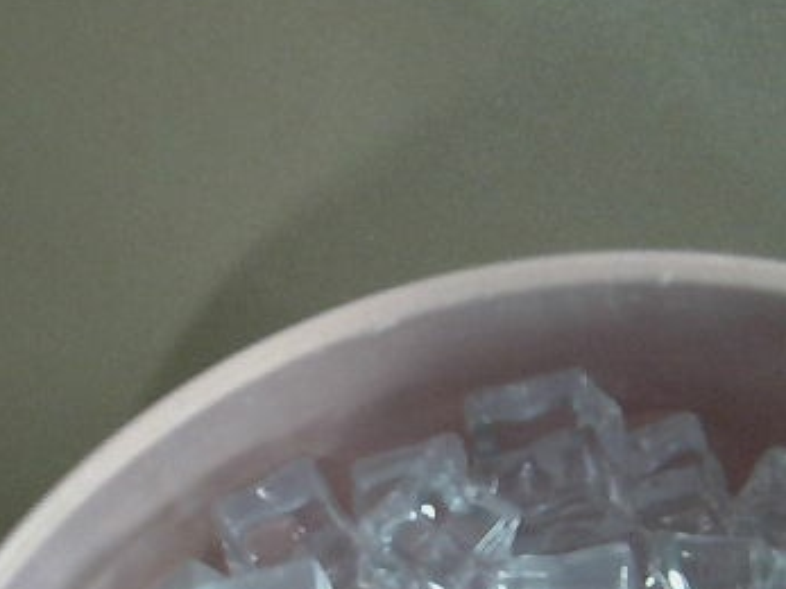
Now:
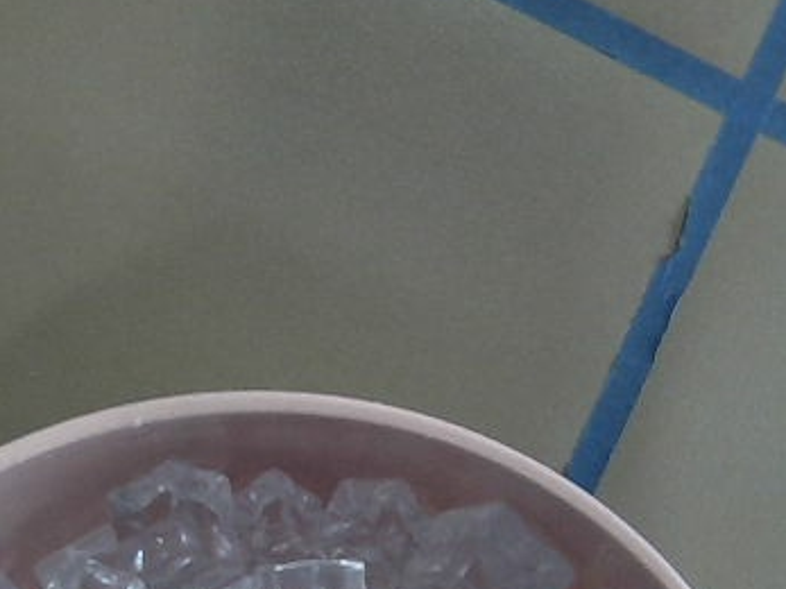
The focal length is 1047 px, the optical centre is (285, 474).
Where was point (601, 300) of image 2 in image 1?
out of view
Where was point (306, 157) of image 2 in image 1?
[776, 41]
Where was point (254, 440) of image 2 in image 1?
[730, 356]
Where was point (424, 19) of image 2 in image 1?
out of view
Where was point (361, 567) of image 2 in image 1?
out of view
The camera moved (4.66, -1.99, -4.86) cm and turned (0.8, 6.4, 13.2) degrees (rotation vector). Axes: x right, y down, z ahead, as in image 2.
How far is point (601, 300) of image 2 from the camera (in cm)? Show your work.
Match in image 1: out of view, so can't triangulate
Depth by eye ≈ 27.7 cm
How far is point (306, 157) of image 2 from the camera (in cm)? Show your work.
Match in image 1: (776, 41)
Lens distortion: small
With the camera's turn undone = (776, 41) rotated by (-0.8, -6.4, -13.2) degrees = (535, -9)
Disparity in x = 535 − 306 = 229 px
Pixels from centre = 535 − 285 = 250 px
Depth = (focal length × move right − pixels from centre × move ahead) / disparity = (1047 × 4.66 − 250 × (-4.86)) / 229 = (4879.02 − (-1215)) / 229 = 6094.02 / 229 = 26.6 cm
